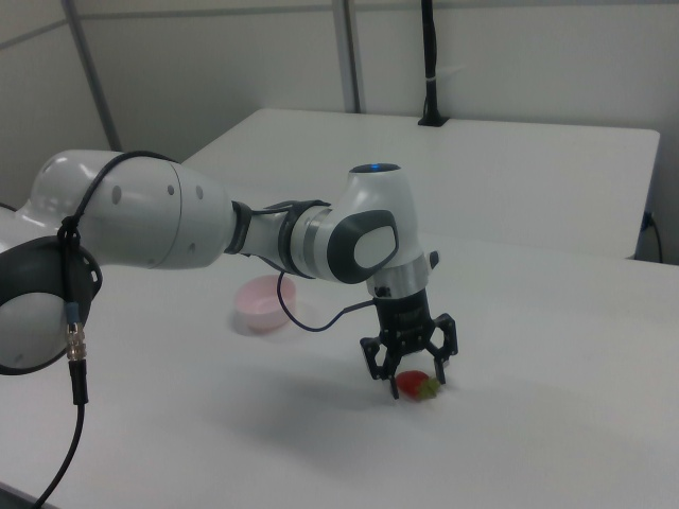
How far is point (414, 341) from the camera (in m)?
0.934
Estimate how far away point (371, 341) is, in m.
0.927
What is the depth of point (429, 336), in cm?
93.7
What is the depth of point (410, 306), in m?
0.886
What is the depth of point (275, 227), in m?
0.841
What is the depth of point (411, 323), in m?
0.894
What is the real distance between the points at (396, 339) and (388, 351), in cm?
3.7
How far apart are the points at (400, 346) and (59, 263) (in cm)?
52.4
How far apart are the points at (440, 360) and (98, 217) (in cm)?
56.2
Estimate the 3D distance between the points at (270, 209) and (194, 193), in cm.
23.6
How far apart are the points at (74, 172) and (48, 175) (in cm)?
2.6
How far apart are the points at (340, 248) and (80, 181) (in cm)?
31.5
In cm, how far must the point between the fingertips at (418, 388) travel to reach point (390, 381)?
5.2
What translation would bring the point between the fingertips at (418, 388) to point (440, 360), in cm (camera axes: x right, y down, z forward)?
3.0, -4.7, -2.2
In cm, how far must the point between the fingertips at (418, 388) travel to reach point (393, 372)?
6.1
